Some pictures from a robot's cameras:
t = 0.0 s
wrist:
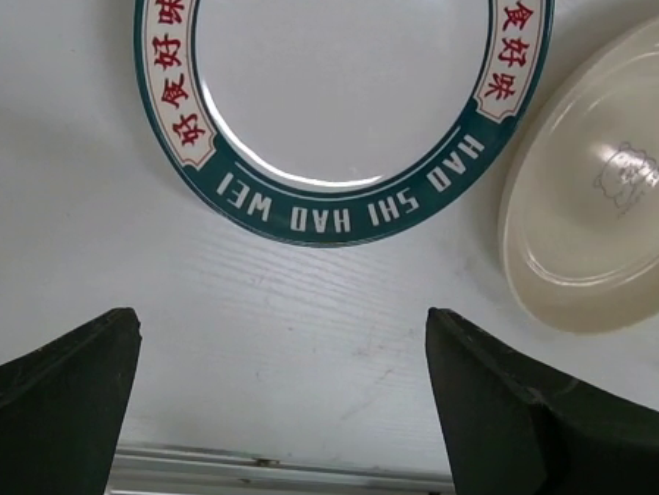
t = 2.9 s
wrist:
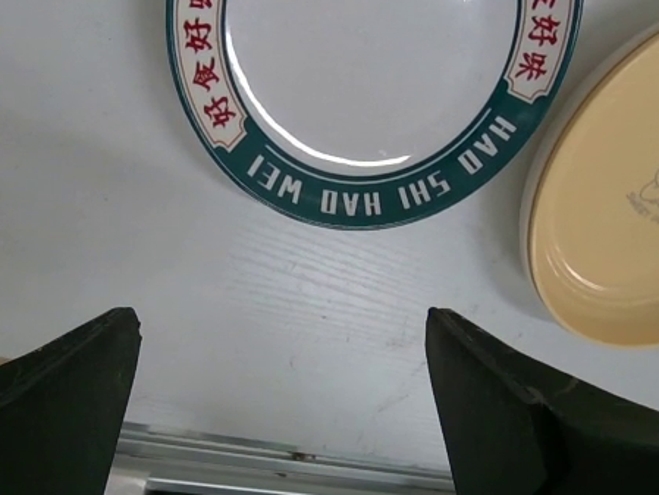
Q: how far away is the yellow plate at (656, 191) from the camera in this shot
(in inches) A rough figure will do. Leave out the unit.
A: 13
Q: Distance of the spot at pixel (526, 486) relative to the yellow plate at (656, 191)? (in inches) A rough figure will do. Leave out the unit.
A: 12
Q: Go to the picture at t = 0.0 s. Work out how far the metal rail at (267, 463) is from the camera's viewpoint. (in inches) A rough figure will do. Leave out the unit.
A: 15
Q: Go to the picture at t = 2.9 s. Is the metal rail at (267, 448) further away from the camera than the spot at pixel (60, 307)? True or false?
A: true
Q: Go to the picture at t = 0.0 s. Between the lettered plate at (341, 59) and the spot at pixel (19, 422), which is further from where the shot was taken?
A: lettered plate at (341, 59)
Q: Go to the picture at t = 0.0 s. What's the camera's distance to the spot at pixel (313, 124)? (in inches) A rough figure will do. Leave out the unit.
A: 10
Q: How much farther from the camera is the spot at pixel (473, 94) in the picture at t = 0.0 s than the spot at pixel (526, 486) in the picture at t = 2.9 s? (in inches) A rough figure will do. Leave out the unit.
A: 7
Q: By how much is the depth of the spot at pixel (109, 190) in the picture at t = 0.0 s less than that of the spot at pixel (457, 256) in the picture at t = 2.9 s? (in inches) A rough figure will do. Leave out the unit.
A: 3
